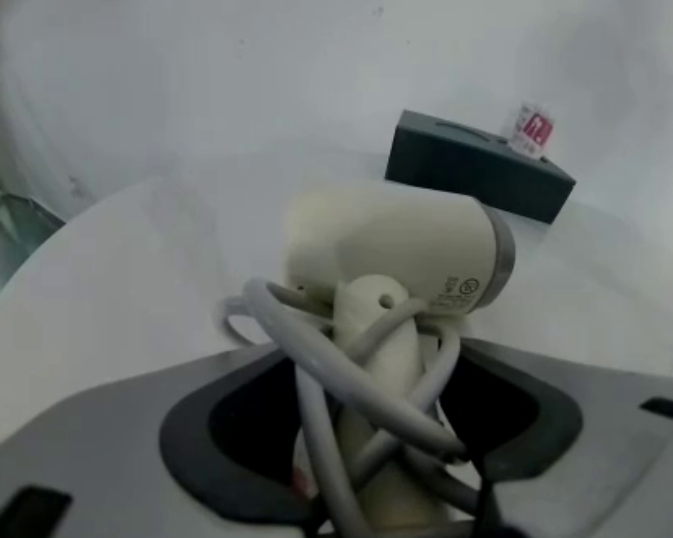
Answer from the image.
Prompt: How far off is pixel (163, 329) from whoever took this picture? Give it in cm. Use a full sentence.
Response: The camera depth at pixel (163, 329) is 13.5 centimetres.

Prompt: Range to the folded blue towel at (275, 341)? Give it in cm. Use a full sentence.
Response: I can't see the folded blue towel here.

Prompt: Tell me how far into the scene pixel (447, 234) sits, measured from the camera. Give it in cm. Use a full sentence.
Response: From where the picture was taken, pixel (447, 234) is about 9.0 centimetres away.

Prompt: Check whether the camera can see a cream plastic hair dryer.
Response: Yes.

